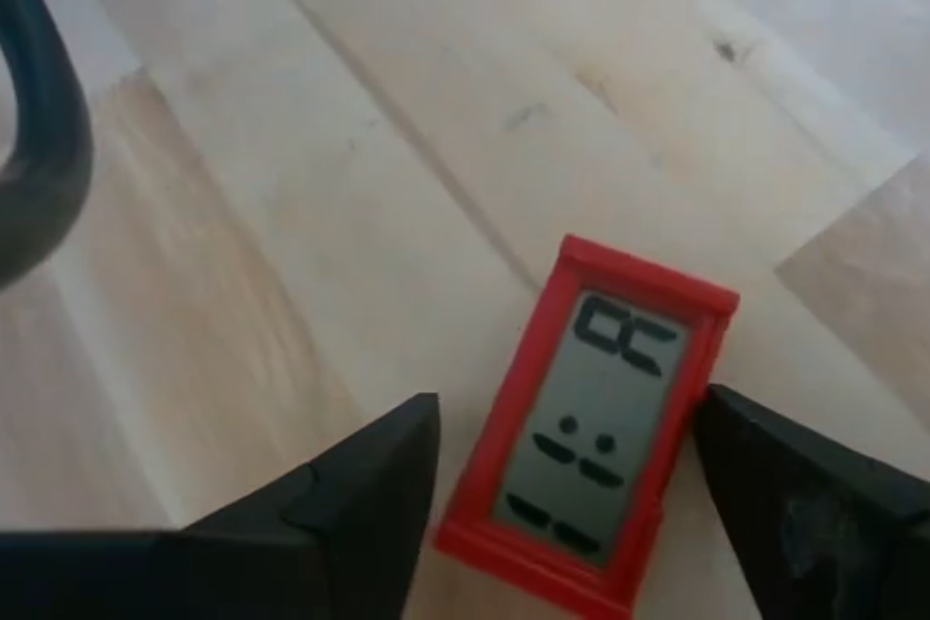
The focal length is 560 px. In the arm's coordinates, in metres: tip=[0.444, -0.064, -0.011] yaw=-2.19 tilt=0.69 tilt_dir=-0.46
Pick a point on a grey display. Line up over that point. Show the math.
Grey display: pixel (598, 422)
Going straight down, the gripper lands at: (575, 412)
Gap right in the image ~ 0.005 m
Gap up in the image ~ -0.003 m
Image right, in the arm's axes = (cos(yaw), sin(yaw)) = (cos(-2.19), sin(-2.19)) = (-0.580, -0.814)
Image up, in the arm's axes = (-sin(yaw), cos(yaw)) = (0.814, -0.580)
Move = gap right * image right + gap up * image up = 0.005 * (-0.580, -0.814) + (-0.003) * (0.814, -0.580) = (-0.005, -0.002) m
Target = tip + move = (0.444, -0.064) + (-0.005, -0.002) = (0.439, -0.066) m
Distance to move = sqrt((-0.005)**2 + (-0.002)**2) = 0.005 m
Lined up to begin with (within 0.02 m)? 0.005 < 0.02, so yes
